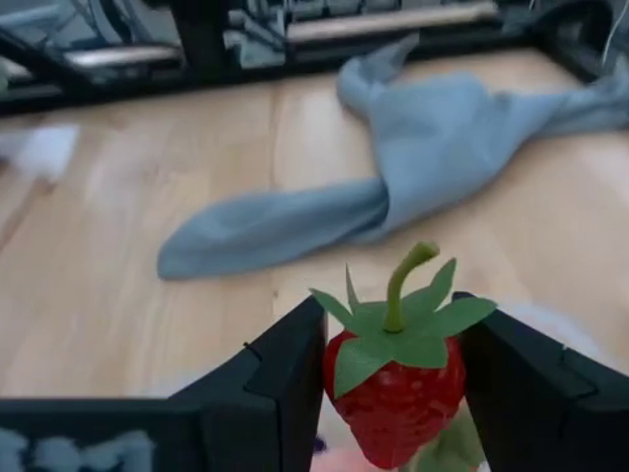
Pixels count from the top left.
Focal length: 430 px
**Does pixel (x=485, y=75) lie farther from the camera than the strawberry at pixel (x=393, y=374)? Write 1 for yes and 0 for no.**
1

**What is the distance between the camera and pixel (x=336, y=283)?**
9.8 inches

**How far off is pixel (x=363, y=169) from whoever took this picture?**
12.9 inches

